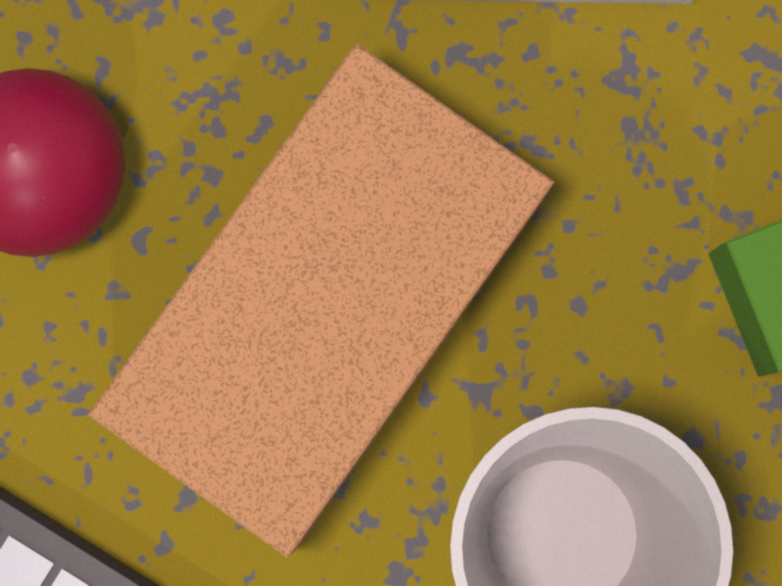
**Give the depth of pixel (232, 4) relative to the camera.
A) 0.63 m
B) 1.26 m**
A

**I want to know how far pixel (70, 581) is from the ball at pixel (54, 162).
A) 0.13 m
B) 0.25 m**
A

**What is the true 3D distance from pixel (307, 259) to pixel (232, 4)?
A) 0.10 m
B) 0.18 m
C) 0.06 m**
A

